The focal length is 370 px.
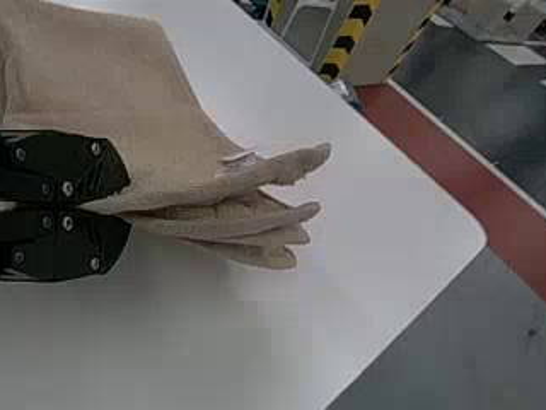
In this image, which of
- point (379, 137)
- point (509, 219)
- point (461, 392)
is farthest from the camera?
point (509, 219)

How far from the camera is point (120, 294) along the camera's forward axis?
23.7cm

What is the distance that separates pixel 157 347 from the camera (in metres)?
0.225

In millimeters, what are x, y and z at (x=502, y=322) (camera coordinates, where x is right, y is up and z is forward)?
(996, -509, 1649)

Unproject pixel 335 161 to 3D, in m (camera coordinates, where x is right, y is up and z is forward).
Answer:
(0.072, 0.051, 0.439)

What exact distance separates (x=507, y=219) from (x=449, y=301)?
99.7 centimetres

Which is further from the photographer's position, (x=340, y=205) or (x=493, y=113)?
(x=493, y=113)

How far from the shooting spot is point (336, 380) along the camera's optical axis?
25.8 centimetres

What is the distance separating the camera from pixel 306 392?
244 millimetres

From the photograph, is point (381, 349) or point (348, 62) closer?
point (381, 349)

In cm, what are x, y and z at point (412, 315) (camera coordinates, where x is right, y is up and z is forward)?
(12.0, -9.5, 32.6)

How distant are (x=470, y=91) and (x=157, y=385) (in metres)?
4.302

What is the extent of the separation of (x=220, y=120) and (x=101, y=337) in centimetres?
26.0

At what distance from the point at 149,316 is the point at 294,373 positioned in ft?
0.339

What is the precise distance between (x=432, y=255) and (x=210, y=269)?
243mm

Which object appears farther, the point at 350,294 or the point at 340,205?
the point at 340,205

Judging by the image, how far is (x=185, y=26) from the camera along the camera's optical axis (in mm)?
521

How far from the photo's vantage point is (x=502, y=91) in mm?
4255

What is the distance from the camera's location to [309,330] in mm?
276

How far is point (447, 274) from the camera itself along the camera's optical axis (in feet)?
1.258

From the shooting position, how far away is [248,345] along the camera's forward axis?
0.249 meters

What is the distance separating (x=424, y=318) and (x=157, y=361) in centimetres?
147.5

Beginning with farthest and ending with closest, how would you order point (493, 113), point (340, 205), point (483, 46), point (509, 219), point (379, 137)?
point (483, 46), point (493, 113), point (509, 219), point (379, 137), point (340, 205)
